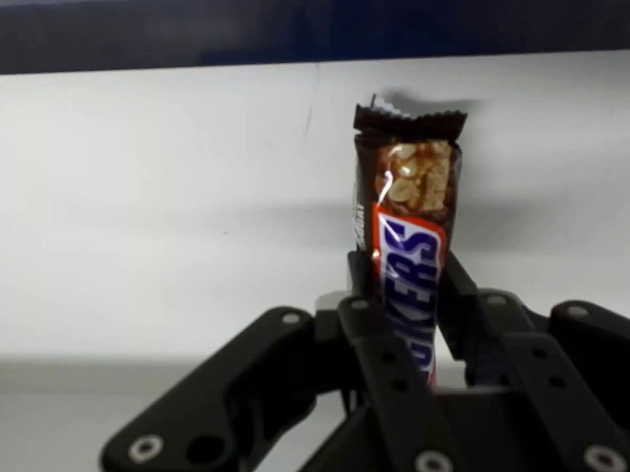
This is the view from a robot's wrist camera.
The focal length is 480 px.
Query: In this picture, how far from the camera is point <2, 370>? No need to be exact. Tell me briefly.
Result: I'd say 0.39m.
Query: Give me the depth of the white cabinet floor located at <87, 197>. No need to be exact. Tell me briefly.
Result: Depth: 0.22m.
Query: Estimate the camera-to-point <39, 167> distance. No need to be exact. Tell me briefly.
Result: 0.20m from the camera.
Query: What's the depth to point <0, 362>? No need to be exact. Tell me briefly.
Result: Close to 0.38m.
